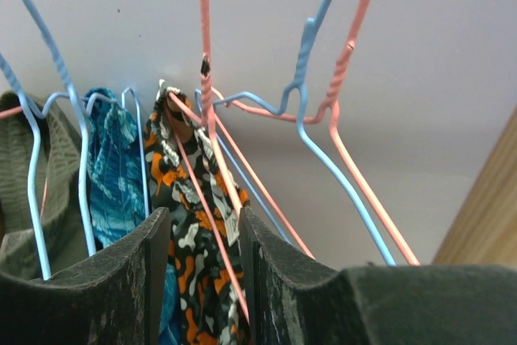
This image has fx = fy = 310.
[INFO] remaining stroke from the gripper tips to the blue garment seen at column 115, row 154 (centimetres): 14
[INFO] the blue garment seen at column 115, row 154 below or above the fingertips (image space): above
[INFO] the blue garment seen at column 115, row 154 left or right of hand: left
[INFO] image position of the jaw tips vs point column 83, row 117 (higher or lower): lower
